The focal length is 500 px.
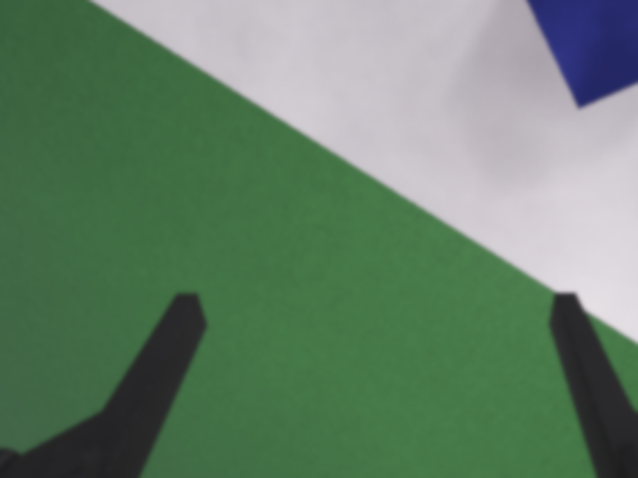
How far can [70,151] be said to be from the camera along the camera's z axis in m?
1.40

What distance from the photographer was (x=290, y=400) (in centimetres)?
146.8

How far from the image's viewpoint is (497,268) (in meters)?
0.97

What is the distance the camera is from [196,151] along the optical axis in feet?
3.93

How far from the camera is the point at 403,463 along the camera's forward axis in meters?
1.38

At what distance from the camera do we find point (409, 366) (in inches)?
47.55

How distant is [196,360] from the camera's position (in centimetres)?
157.5

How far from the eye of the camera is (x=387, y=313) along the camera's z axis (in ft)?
3.81
